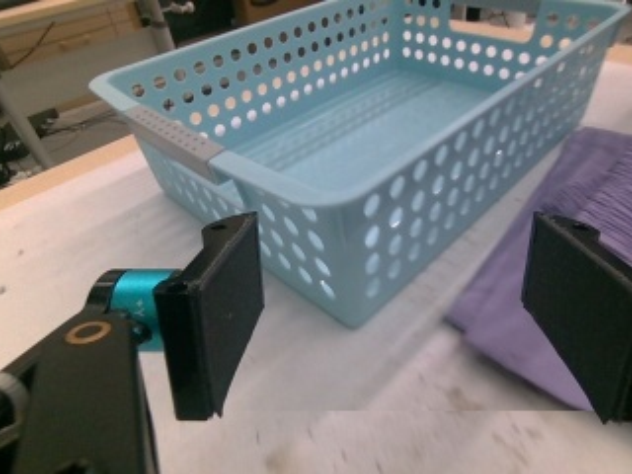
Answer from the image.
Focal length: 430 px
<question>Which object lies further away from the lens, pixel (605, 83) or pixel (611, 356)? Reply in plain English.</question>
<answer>Pixel (605, 83) is deeper.</answer>
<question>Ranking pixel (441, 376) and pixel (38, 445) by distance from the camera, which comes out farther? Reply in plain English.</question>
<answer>Pixel (441, 376) is further.</answer>
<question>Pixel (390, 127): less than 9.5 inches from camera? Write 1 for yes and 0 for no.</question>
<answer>0</answer>
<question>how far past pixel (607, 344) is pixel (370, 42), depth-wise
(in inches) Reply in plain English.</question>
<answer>12.9 inches behind.</answer>
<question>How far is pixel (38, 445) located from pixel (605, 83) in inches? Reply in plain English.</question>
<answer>Around 18.5 inches, point to point.</answer>
